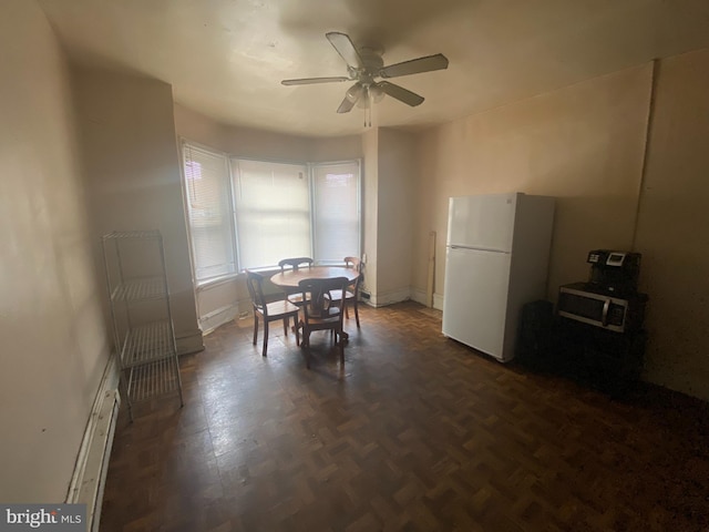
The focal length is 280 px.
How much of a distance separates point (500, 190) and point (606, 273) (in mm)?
1366

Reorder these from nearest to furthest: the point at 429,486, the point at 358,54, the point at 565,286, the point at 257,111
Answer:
the point at 429,486 → the point at 358,54 → the point at 565,286 → the point at 257,111

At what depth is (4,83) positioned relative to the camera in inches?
45.4

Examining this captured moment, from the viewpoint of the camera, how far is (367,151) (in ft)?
13.4

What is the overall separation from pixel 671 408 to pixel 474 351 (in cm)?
138

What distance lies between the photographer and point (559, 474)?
1541mm

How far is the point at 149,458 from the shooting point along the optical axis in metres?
1.66

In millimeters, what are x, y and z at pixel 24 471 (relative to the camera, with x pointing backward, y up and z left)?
(-963, -703, 1128)

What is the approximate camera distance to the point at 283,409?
2068 mm

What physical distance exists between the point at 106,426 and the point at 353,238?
133 inches

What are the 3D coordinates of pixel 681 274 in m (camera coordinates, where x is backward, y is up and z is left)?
(-2.16, -0.06, -2.51)

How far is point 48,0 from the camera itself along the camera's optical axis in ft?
4.96

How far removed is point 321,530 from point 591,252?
109 inches

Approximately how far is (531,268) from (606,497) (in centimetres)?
175

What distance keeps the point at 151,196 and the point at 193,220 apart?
0.73m

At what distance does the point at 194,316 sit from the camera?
9.39 ft

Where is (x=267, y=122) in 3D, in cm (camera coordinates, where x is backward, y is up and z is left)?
(-354, 181, 110)

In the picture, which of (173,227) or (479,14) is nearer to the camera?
(479,14)

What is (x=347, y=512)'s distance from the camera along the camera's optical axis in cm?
136

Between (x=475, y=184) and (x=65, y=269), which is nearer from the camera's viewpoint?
(x=65, y=269)

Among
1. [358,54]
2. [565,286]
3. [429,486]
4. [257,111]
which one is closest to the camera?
[429,486]

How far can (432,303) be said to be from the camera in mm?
4164

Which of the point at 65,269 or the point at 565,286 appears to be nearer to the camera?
the point at 65,269
